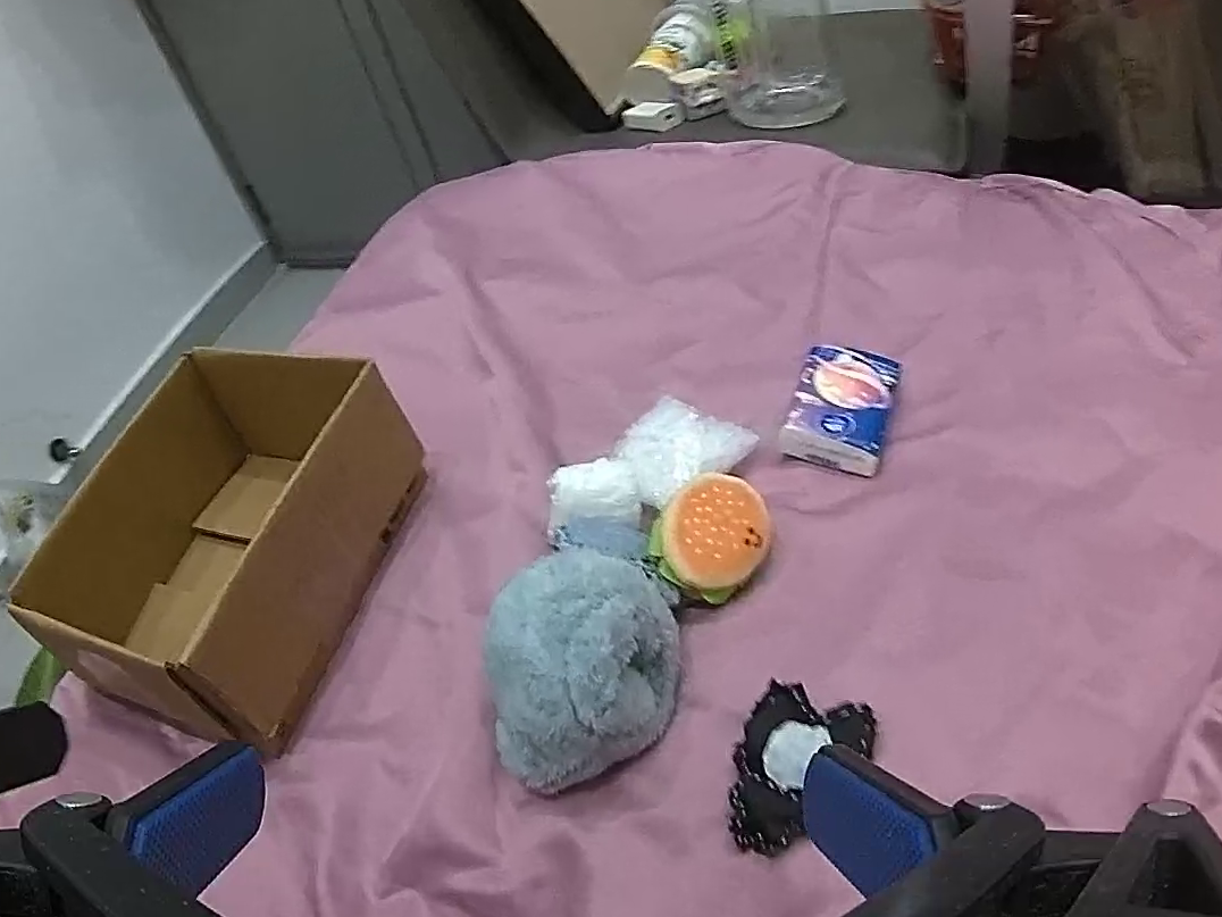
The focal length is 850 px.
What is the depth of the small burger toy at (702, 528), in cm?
37.0
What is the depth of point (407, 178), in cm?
138.2
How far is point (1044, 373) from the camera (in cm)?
38.6
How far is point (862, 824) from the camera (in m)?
0.107
